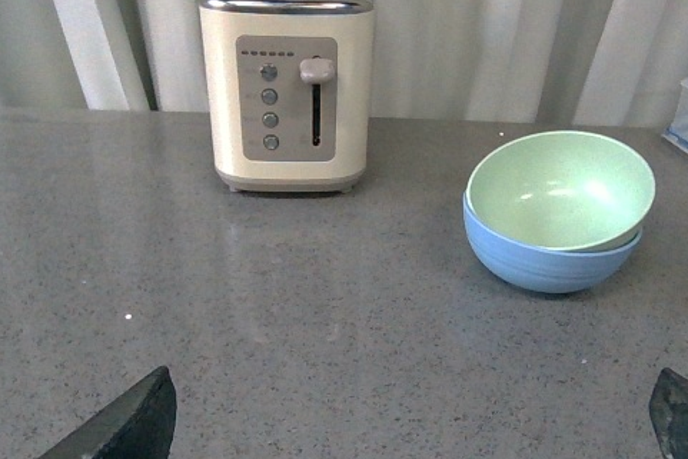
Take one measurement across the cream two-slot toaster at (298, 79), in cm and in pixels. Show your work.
True span ≈ 14.1 cm
Endpoints: (208, 79), (369, 79)
Span in pixels = 369 − 208 = 161 px
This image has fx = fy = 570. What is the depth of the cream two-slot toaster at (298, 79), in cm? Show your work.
Distance = focal length × true span ÷ span in pixels = 570 × 14.1 ÷ 161 = 49.9 cm
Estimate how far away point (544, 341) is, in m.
0.394
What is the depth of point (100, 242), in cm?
48.3
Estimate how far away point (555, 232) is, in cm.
47.4
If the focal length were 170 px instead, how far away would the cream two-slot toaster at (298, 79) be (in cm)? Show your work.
Distance = focal length × true span ÷ span in pixels = 170 × 14.1 ÷ 161 = 14.9 cm
